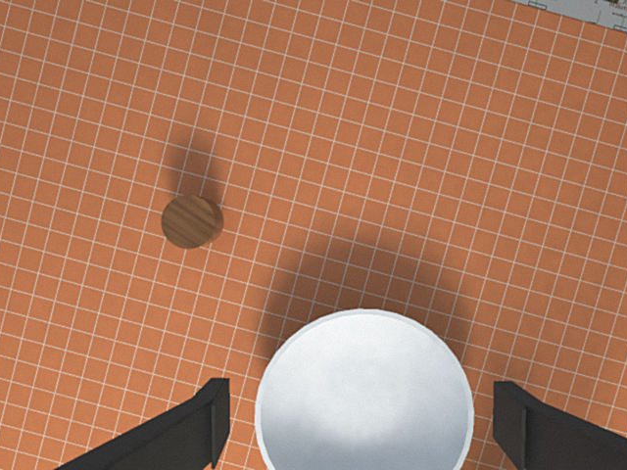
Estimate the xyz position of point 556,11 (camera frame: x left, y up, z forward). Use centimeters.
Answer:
(-56.9, 52.3, 112.6)

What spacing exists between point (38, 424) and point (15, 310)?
2.77 inches

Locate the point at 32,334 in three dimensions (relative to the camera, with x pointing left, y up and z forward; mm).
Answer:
(168, -60, 287)

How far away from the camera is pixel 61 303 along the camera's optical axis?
28.6 cm

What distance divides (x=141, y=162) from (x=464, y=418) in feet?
0.766

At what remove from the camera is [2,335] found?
0.287 meters

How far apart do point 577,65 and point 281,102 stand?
17.4cm

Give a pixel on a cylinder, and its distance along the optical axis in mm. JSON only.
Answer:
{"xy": [191, 221], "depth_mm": 258}

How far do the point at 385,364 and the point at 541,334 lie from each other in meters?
0.095

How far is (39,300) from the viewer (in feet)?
0.939

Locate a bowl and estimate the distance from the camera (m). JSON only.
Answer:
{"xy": [363, 398], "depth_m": 0.285}

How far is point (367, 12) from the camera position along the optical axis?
0.918 feet

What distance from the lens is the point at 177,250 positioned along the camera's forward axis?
285 mm

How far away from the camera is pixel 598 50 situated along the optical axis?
0.922 feet

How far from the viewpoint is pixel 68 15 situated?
280 millimetres

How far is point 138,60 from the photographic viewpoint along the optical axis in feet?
0.921
